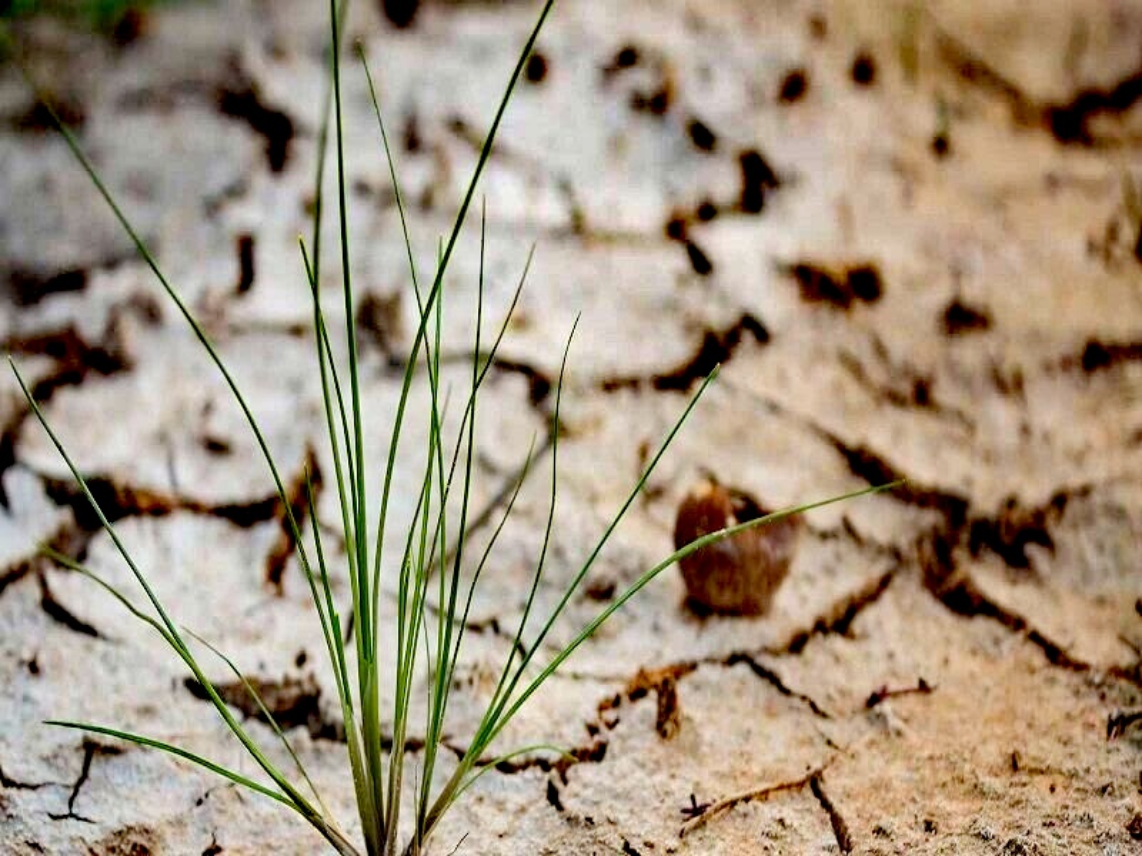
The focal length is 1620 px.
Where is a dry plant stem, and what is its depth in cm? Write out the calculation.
Location: (750, 798)
Endpoints: (678, 833), (828, 762)
Apparent span = sqrt((828 - 678)^2 + (833 - 762)^2) = 166 px
Physical span ≈ 3.1 cm
Depth = focal length * physical span / apparent span = 1620 * 3.1 / 166 = 30.3 cm
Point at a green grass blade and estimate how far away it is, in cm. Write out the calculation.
Location: (184, 311)
Endpoints: (30, 80), (304, 559)
Apparent span = sqrt((304 - 30)^2 + (559 - 80)^2) = 552 px
Physical span ≈ 8.6 cm
Depth = focal length * physical span / apparent span = 1620 * 8.6 / 552 = 25.2 cm
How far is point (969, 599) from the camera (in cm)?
34.2
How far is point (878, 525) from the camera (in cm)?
35.9
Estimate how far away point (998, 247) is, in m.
0.42
